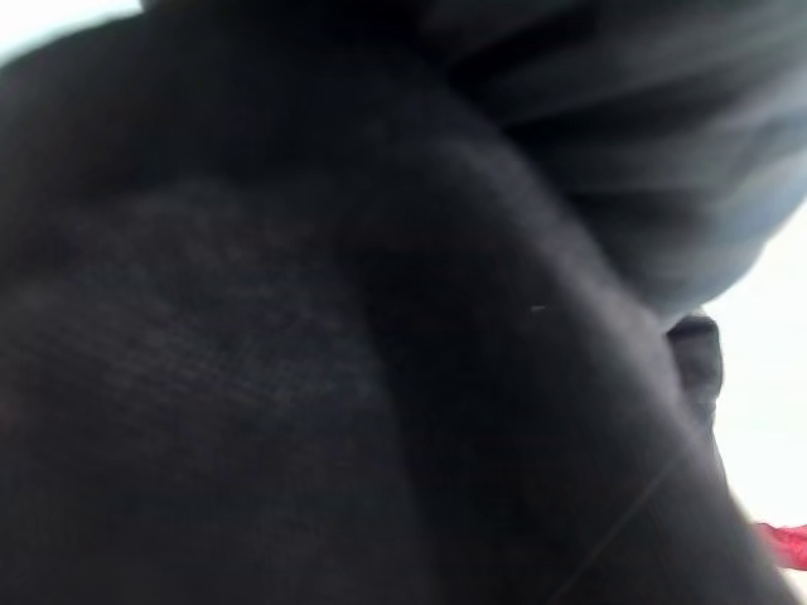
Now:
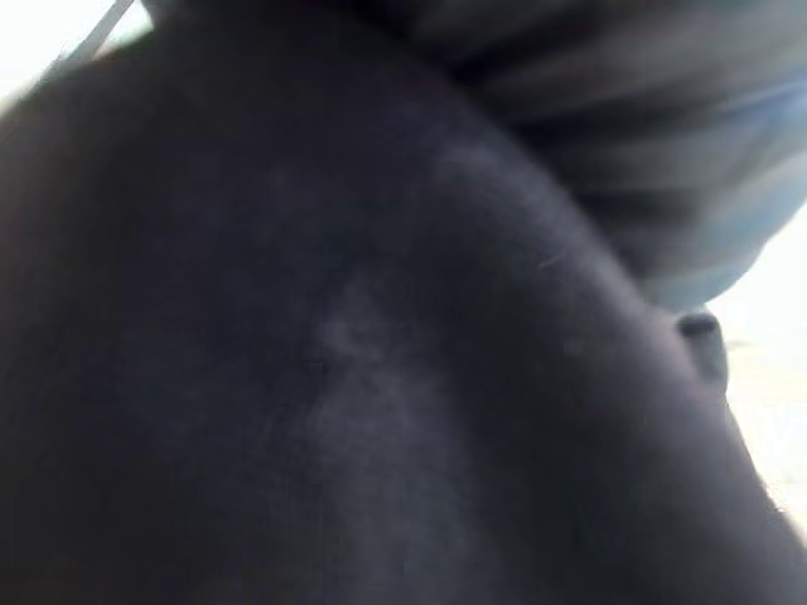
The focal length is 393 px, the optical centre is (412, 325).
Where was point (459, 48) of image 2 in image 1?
on the gripper
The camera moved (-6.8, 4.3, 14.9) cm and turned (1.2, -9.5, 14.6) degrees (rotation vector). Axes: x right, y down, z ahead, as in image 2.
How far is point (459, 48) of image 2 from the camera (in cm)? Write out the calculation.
In image 1: it moves with the camera, so can't triangulate
Depth by eye ≈ 6.0 cm
